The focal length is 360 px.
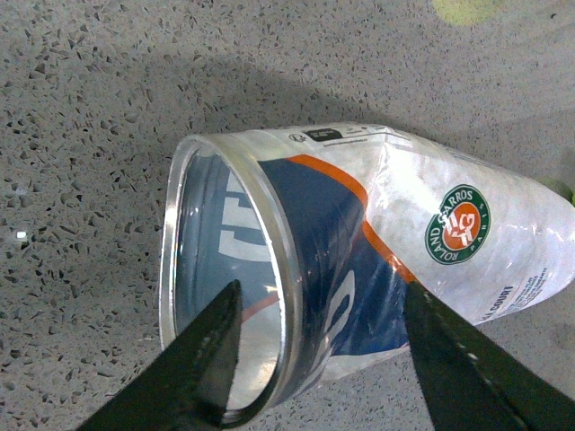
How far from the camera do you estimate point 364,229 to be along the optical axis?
111 mm

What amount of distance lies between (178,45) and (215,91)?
2.0cm

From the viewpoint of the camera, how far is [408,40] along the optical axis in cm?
20.3

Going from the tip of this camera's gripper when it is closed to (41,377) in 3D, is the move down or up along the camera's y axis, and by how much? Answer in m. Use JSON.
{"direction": "down", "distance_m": 0.026}

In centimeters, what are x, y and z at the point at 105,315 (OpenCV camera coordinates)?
(-5.9, 3.1, 11.6)

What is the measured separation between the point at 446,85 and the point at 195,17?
0.167 metres

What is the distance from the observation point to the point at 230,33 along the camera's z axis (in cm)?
13.8

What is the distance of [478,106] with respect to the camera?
0.251 metres

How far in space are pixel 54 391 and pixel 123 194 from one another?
6.4 cm

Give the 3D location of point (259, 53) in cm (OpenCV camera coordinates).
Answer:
(-1.1, -6.8, 14.5)

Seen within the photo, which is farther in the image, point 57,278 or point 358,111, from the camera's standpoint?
point 358,111

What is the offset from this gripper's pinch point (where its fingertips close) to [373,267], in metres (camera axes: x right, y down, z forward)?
(0.018, -0.007, 0.011)

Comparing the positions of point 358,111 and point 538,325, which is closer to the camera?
point 358,111

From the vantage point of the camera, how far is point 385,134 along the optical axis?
11.9 centimetres

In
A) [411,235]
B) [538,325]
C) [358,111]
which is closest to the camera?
[411,235]

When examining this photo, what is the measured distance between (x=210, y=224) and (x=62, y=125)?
5.4cm

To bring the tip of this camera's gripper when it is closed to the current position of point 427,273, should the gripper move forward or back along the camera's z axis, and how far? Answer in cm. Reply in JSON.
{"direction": "forward", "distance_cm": 3.0}

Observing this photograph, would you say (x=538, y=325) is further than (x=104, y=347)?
Yes

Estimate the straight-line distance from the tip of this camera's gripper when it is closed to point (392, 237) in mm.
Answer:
35

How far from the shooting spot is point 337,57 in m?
0.171

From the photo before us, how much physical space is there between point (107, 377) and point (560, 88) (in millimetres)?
417

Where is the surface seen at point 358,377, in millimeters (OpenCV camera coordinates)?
(38, 84, 190)

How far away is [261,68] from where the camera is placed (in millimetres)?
146

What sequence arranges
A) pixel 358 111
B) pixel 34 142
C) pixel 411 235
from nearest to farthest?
pixel 34 142, pixel 411 235, pixel 358 111

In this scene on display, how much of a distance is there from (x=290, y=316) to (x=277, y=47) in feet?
0.386

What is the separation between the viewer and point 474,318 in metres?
0.162

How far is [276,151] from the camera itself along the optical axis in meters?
0.095
